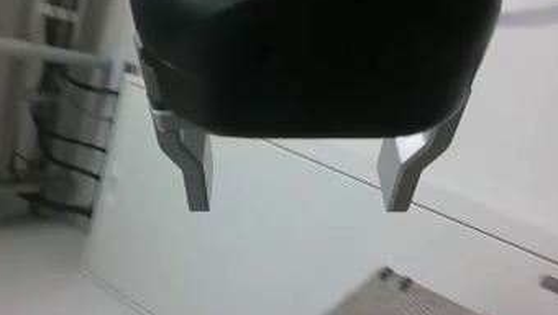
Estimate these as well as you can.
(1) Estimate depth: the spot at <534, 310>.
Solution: ~106.1 cm
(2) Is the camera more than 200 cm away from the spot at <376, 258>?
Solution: no
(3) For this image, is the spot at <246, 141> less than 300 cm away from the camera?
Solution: yes
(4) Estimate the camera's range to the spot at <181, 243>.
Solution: ~147.8 cm
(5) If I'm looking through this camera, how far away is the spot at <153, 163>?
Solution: ~151.9 cm
